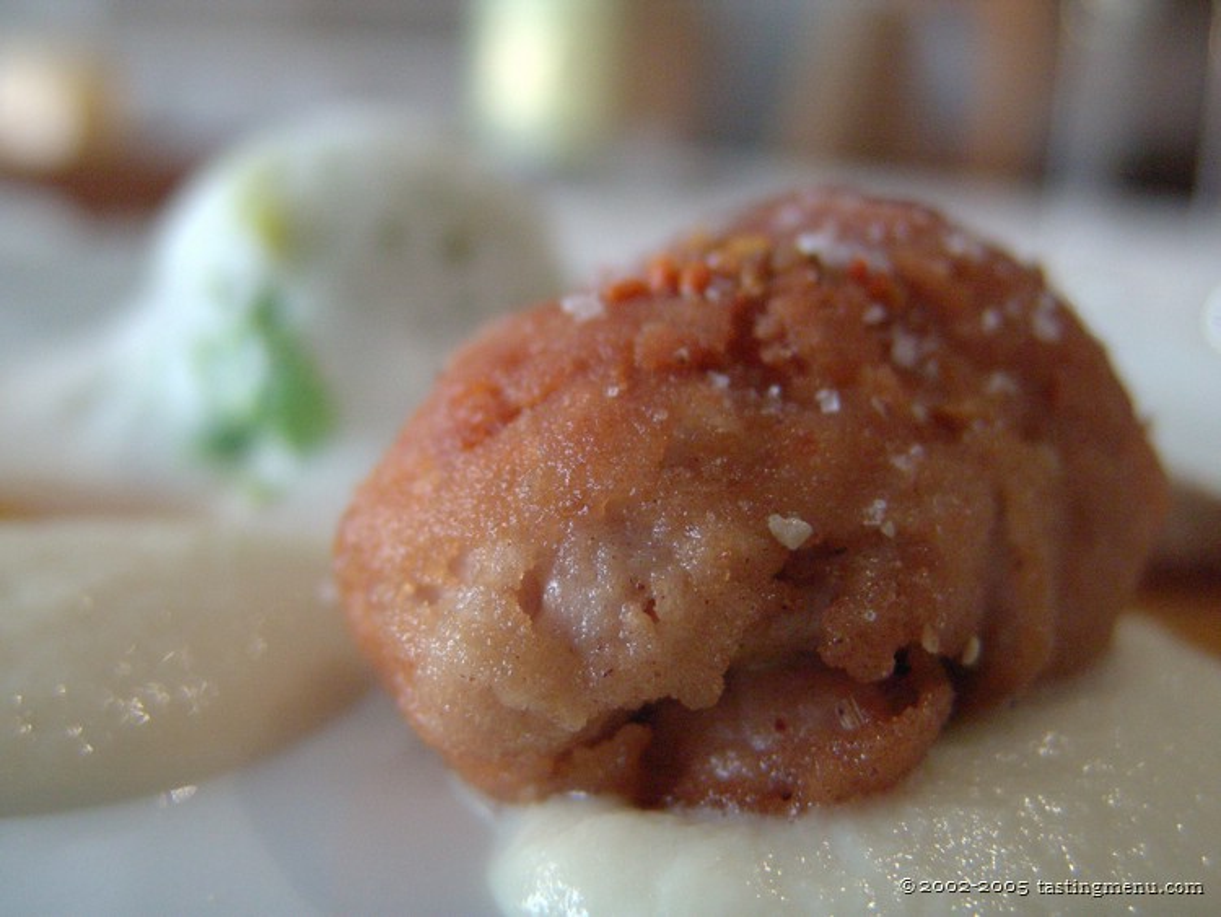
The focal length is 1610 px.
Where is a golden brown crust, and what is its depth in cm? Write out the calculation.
Position in the image: (748, 510)
Endpoints: (357, 621), (1125, 399)
Size in pixels = √((1125 − 357)² + (621 − 399)²) = 799 px
Real size ≈ 4.5 cm
Distance = focal length × real size ÷ size in pixels = 1610 × 4.5 ÷ 799 = 9.1 cm
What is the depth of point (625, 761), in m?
0.090
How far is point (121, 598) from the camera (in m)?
0.098
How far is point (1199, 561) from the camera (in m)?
0.115
